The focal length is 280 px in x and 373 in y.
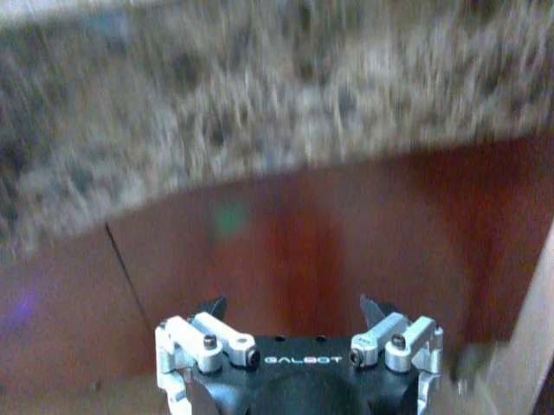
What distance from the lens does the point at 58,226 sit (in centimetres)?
37.0
